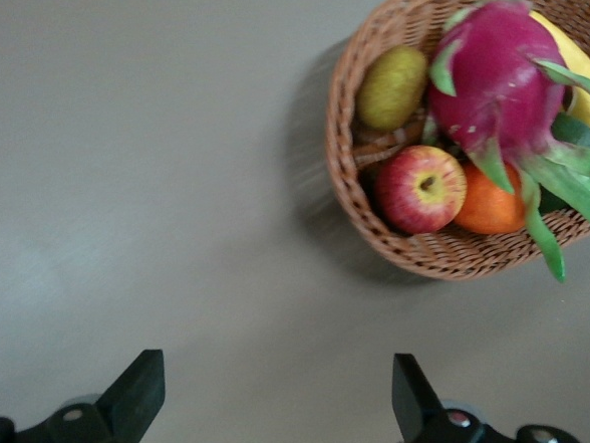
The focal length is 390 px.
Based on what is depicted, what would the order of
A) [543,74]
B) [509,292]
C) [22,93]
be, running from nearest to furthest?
[543,74], [22,93], [509,292]

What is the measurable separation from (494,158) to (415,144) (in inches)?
3.71

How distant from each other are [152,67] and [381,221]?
22.8 cm

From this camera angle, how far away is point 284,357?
36.0 cm

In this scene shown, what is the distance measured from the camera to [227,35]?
335 mm

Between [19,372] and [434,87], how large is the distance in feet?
1.34

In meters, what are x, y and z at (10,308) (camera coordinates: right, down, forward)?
(-0.230, 0.071, 0.315)

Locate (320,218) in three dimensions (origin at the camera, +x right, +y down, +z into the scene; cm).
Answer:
(2.4, -0.3, 35.8)

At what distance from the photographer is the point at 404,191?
0.975ft

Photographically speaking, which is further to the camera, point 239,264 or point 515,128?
point 239,264

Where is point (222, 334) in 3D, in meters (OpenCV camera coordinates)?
(-0.065, 0.101, 0.348)

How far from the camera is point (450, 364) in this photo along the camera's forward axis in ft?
1.28

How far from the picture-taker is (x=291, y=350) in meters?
0.36

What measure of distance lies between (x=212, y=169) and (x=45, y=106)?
0.450 ft

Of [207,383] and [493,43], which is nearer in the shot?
[493,43]

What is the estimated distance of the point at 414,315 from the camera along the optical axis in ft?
1.25

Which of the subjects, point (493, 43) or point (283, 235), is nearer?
point (493, 43)

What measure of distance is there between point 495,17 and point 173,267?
32.2 cm

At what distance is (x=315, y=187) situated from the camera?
14.01 inches

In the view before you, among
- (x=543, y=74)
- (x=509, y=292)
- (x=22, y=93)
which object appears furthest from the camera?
(x=509, y=292)

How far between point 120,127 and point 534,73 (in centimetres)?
31.7

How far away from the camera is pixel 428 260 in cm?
30.7

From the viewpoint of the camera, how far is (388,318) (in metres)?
0.38
